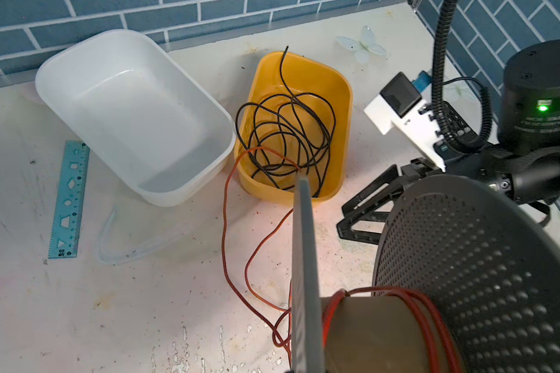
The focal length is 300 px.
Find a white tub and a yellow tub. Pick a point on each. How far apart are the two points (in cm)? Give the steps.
White tub: pixel (152, 124), depth ≈ 46.2 cm
Yellow tub: pixel (308, 76), depth ≈ 52.5 cm
Gap across the image ≈ 26.2 cm
Depth gap = 52.5 − 46.2 = 6.3 cm
Distance = √(gap across the image² + depth gap²) = √(26.2² + 6.3²) = 26.9 cm
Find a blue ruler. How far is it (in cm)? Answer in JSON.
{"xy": [76, 151], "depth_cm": 42.2}
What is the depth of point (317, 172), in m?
0.507
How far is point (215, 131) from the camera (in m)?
0.462
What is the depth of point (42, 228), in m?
0.380
